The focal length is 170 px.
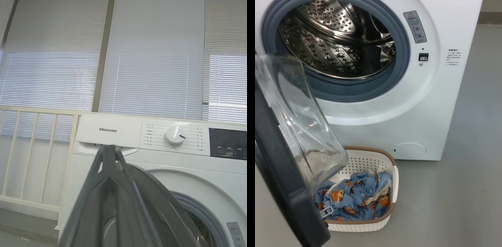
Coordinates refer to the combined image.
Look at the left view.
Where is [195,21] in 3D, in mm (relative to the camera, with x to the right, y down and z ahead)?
(517, -728, 1202)

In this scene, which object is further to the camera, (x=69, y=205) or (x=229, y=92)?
(x=229, y=92)

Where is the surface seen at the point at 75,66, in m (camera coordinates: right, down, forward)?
(-0.350, -0.421, 1.220)

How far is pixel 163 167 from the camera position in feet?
1.44

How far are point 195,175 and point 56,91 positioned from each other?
108.7cm

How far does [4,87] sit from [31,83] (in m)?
0.23

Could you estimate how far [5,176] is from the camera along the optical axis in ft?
3.98

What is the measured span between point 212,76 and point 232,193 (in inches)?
36.58

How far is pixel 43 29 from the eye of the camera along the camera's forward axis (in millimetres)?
1265

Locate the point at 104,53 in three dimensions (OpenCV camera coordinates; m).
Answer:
(-0.139, -0.506, 1.216)

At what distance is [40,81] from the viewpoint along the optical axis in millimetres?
1226

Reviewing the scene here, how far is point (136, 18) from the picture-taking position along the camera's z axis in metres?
1.24

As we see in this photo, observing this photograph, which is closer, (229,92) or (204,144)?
(204,144)

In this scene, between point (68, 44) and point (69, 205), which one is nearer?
point (69, 205)

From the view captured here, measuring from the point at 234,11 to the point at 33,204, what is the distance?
1.96 m

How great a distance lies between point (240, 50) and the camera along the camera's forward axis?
1134 mm

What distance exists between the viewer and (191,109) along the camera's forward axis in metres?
1.13

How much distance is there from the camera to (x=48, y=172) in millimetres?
1183

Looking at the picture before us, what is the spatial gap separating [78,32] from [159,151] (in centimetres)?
118.7

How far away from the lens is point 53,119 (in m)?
1.20

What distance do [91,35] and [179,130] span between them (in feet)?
3.65
